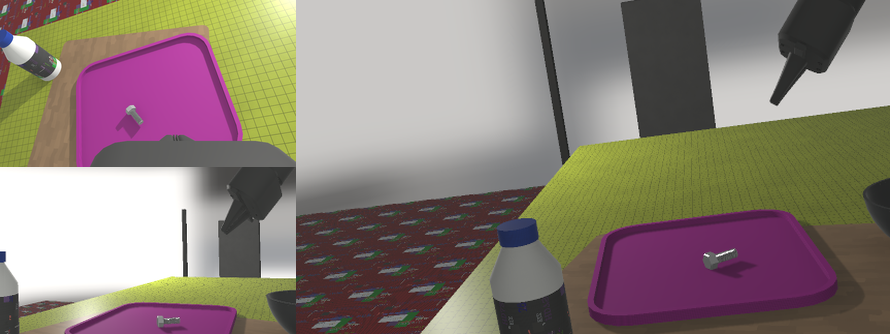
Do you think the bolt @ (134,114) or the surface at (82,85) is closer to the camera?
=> The closer one is the bolt @ (134,114).
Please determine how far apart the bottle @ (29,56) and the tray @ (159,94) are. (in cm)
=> The distance is about 25.1 centimetres.
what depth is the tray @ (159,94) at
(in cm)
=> It's roughly 35.4 centimetres from the lens.
